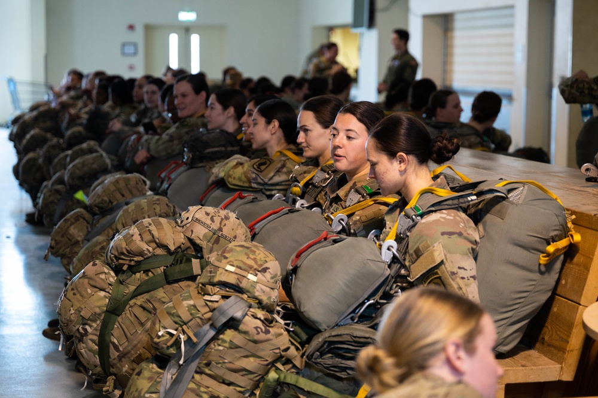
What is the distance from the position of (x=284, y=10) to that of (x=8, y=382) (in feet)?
49.6

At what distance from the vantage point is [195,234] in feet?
8.93

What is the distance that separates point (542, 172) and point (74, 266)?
249cm

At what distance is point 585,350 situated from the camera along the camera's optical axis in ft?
8.14

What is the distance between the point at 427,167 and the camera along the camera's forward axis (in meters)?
2.50

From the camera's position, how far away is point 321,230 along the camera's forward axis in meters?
2.75

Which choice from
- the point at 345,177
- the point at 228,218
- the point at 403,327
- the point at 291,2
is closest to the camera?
the point at 403,327

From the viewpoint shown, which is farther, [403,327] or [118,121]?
[118,121]

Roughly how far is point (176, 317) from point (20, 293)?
3.36m

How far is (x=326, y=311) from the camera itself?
2.21 meters

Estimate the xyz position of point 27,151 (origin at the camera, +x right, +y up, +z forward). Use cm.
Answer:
(-328, 57, 835)

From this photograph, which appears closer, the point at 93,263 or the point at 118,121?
the point at 93,263

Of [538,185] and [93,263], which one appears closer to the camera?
[538,185]

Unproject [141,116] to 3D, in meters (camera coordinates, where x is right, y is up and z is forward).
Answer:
(-1.72, 0.90, 7.57)

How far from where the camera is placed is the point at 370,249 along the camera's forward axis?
2236mm

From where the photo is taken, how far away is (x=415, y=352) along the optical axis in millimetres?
1321

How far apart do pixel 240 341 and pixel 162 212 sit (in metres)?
1.70

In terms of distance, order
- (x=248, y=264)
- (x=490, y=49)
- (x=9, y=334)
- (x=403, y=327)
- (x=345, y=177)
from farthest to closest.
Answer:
(x=490, y=49) → (x=9, y=334) → (x=345, y=177) → (x=248, y=264) → (x=403, y=327)

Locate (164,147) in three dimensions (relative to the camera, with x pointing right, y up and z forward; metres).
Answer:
(-1.01, 0.39, 5.23)

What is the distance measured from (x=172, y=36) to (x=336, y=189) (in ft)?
51.4

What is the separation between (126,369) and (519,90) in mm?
6111

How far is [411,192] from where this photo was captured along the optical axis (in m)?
2.46

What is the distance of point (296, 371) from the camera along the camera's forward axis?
2.27 m
